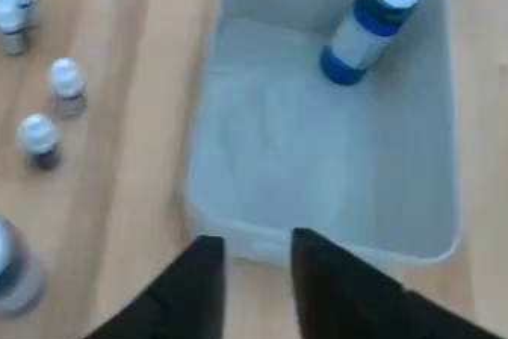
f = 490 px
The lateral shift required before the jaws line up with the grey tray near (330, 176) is 0.068 m to the right.
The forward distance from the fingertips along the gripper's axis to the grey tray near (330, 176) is 0.206 m.
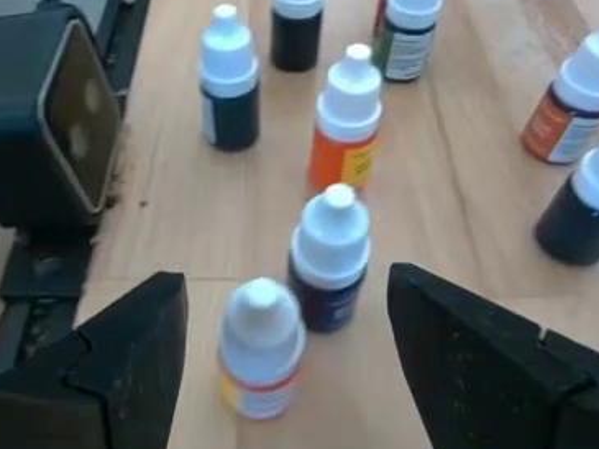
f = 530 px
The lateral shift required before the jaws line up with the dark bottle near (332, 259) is 0.010 m to the right.
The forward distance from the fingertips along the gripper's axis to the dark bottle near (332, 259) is 0.007 m.
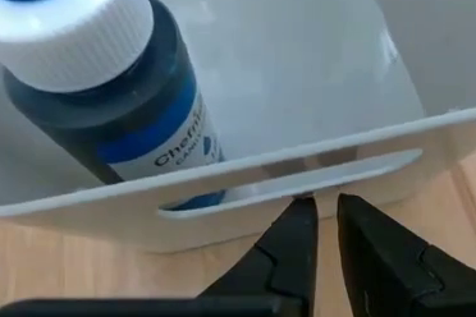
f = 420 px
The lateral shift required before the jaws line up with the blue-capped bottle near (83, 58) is 0.046 m to the left.
